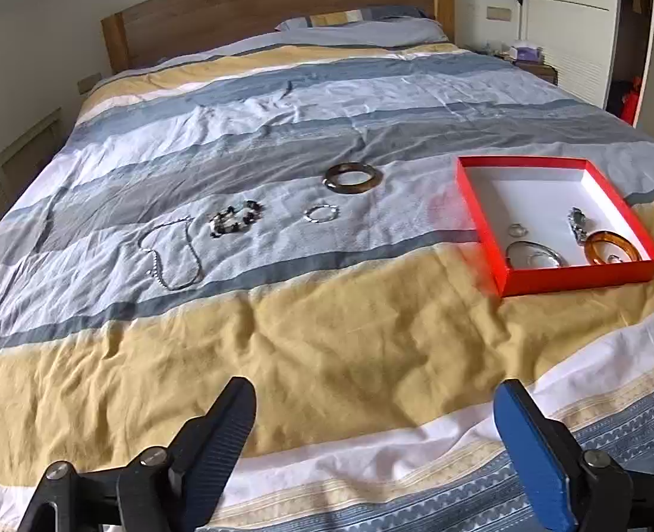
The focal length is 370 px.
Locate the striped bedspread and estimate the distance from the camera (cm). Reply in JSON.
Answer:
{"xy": [308, 332], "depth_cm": 30.4}

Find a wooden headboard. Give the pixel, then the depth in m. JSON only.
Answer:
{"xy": [278, 8], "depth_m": 1.498}

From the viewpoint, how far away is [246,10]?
148.1cm

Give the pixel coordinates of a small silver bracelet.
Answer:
(321, 214)

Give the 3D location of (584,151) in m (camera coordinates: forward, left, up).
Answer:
(0.511, -0.447, 0.213)

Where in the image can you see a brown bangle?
(354, 177)

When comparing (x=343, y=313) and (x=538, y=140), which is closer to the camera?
(x=343, y=313)

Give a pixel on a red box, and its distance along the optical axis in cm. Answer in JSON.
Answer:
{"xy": [575, 281], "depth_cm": 29.7}

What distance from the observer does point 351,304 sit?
0.323 meters

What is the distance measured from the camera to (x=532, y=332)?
0.273m

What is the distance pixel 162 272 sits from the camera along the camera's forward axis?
400 millimetres

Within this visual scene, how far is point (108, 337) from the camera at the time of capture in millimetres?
335

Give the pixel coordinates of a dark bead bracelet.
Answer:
(236, 220)

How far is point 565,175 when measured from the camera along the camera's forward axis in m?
0.430

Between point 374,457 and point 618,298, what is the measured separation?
0.284 meters

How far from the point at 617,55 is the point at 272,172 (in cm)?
171.6

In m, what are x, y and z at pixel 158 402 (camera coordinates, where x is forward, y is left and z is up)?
(0.267, 0.143, -0.110)

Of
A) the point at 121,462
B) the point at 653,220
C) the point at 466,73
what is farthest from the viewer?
the point at 466,73

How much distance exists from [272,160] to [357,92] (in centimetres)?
41.8

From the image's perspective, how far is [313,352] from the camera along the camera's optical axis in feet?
0.923

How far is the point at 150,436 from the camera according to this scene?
0.249m

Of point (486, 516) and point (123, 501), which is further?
point (486, 516)

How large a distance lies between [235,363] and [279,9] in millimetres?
1836
